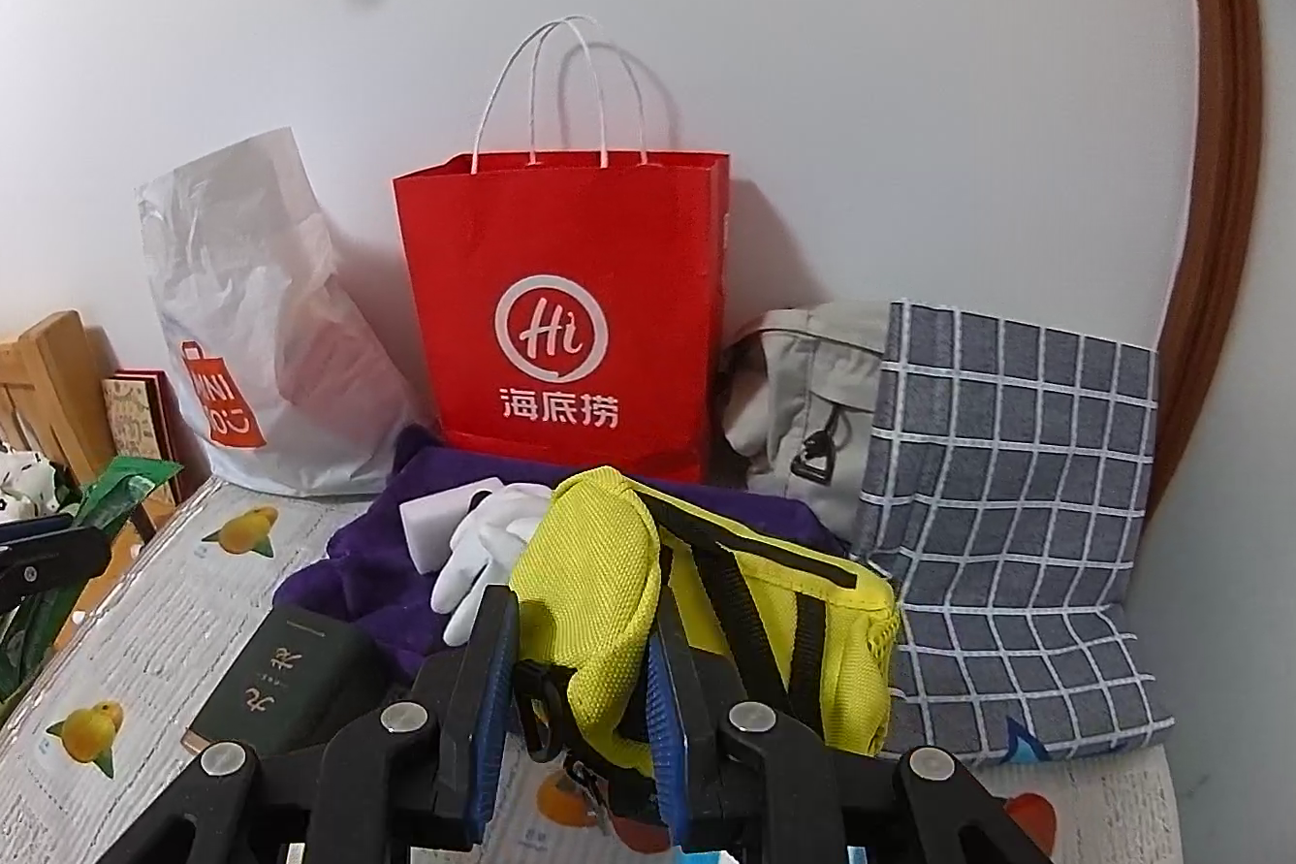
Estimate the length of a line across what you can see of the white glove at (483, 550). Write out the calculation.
Physical size ≈ 10.1 cm
Edges: (449, 614), (520, 484)
Size in the image = √((520 - 449)² + (614 - 484)²) = 148 px
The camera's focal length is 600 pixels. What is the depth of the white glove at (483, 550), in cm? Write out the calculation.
Depth = focal length · physical size / size in the image = 600 · 10.1 / 148 = 40.9 cm
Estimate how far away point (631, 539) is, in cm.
11.6
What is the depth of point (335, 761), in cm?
6.3
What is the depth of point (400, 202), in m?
0.398
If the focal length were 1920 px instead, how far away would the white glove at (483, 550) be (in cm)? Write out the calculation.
Depth = focal length · physical size / size in the image = 1920 · 10.1 / 148 = 131.0 cm
